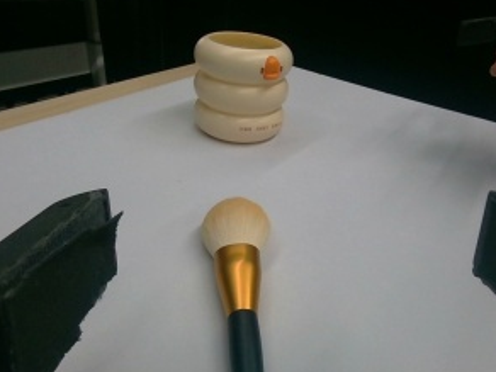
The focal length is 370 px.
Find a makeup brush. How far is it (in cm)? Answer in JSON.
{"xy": [235, 225], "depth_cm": 24.1}
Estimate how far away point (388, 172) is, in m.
0.379
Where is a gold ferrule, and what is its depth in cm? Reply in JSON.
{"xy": [238, 267], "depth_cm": 21.8}
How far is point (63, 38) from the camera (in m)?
1.728
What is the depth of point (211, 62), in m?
0.358
